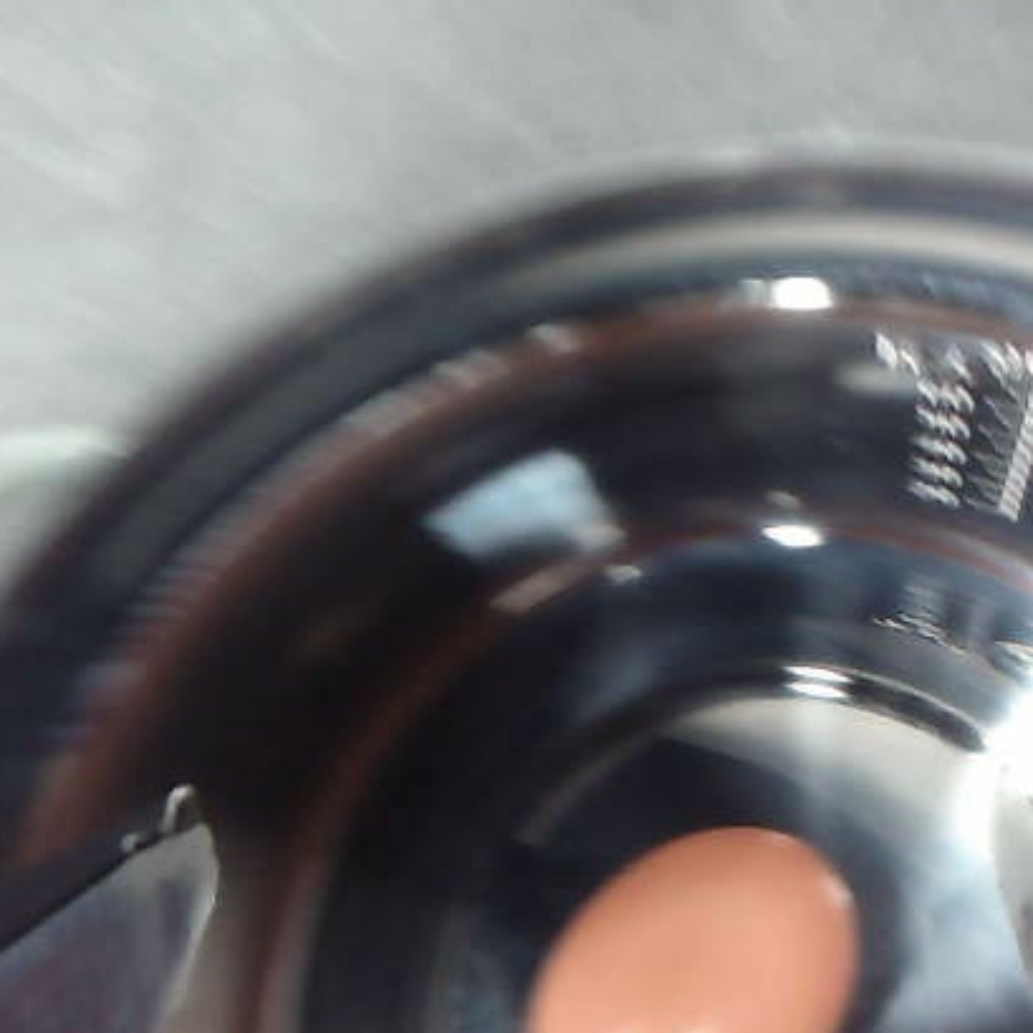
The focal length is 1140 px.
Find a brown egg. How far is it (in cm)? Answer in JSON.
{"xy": [693, 981], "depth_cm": 17.1}
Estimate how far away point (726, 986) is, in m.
0.171
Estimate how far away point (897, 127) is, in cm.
32.8
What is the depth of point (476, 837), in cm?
22.9
